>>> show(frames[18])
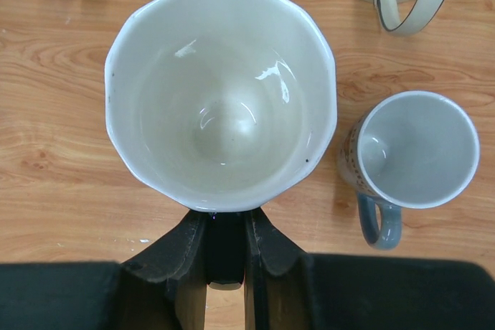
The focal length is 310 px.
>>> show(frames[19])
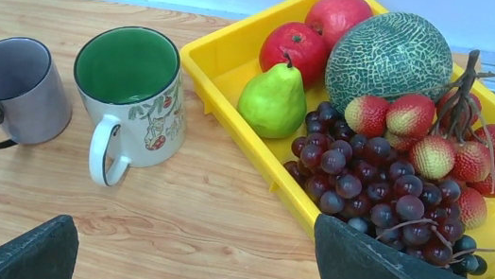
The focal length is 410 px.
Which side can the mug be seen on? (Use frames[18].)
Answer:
Right.
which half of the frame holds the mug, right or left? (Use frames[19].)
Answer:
Left.
